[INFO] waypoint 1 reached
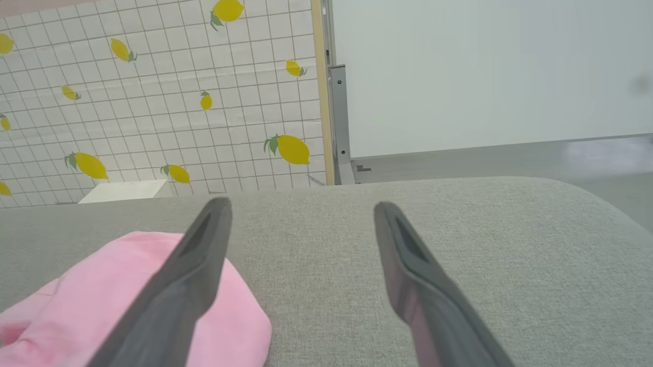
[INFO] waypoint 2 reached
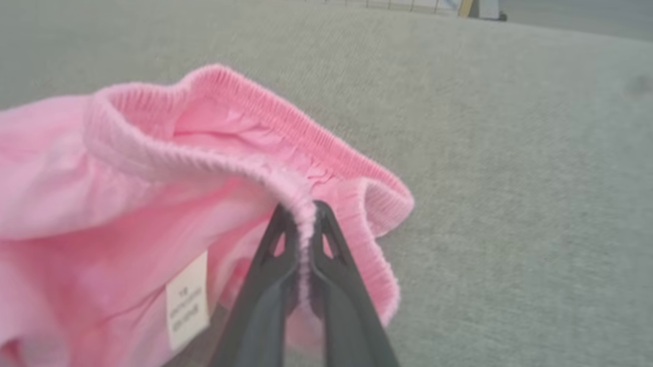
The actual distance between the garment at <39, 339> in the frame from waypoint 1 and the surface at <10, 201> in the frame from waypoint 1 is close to 1.169 m.
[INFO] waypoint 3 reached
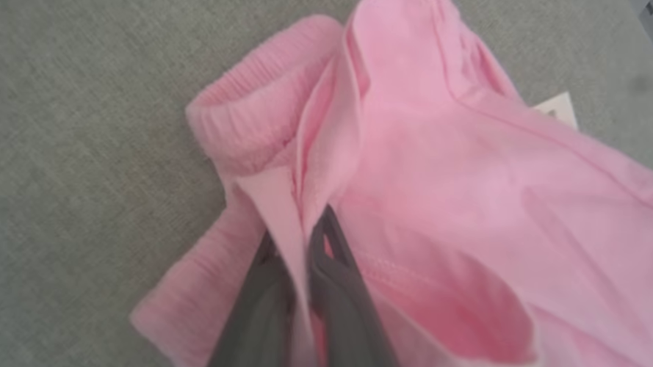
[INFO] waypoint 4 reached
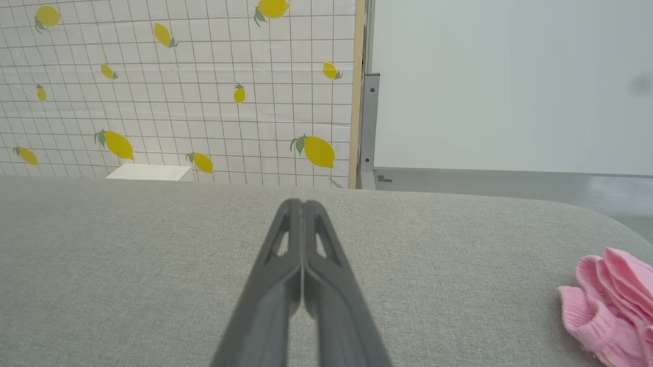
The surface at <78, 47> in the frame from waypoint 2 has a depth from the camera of 0.295 m.
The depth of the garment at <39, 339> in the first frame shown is 0.199 m.
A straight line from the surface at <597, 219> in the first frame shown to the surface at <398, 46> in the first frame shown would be 0.697 m long.
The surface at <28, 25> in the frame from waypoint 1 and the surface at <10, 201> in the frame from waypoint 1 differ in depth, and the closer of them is the surface at <28, 25> in the frame from waypoint 1.
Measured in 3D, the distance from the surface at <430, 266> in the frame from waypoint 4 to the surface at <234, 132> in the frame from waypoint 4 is 0.725 m.
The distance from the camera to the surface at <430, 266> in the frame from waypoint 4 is 0.328 m.
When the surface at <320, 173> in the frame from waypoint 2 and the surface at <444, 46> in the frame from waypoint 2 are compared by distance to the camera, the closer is the surface at <320, 173> in the frame from waypoint 2.
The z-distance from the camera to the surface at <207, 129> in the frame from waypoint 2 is 0.178 m.
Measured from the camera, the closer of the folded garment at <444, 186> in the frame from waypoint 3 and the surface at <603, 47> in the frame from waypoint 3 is the folded garment at <444, 186> in the frame from waypoint 3.
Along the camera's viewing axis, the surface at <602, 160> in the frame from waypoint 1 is 1.208 m out.
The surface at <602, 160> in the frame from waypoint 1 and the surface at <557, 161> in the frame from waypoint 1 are 0.151 m apart.
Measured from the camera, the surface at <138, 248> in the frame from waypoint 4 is 0.336 m away.
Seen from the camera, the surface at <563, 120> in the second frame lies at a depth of 0.234 m.
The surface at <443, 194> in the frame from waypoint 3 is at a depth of 0.142 m.
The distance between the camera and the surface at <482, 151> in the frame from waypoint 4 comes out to 1.068 m.
